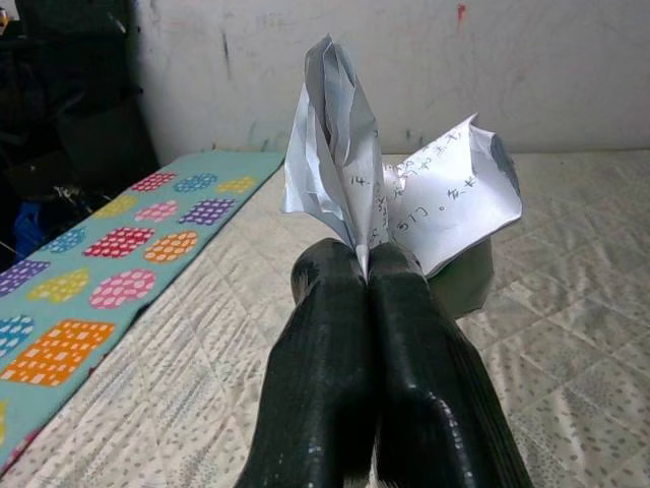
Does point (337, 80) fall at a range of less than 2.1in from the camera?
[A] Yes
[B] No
B
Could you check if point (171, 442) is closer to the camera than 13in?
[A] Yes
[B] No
B
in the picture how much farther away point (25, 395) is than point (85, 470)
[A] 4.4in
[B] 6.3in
A
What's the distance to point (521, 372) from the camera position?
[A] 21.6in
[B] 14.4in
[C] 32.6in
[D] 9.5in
A
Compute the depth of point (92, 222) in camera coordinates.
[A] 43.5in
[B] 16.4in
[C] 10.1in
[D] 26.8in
A
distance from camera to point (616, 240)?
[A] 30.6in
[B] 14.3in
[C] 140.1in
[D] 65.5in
A
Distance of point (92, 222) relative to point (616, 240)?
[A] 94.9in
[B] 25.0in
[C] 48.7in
C
